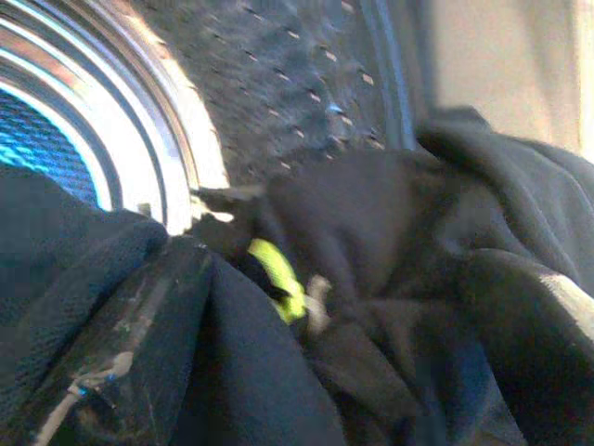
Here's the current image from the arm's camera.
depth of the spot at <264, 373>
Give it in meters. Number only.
0.080
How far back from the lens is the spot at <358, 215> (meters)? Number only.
0.123
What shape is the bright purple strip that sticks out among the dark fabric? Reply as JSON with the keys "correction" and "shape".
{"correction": "The bright strip among the dark fabric is yellow-green, not purple.", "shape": "a short, narrow, slightly curved strip"}
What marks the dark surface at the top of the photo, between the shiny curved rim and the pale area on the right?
Rows of small spots or bumps
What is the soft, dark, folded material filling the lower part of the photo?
It is dark fabric, probably clothing or other laundry.
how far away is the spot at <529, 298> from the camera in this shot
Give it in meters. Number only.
0.073
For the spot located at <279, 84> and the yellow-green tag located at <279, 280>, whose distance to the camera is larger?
spot located at <279, 84>
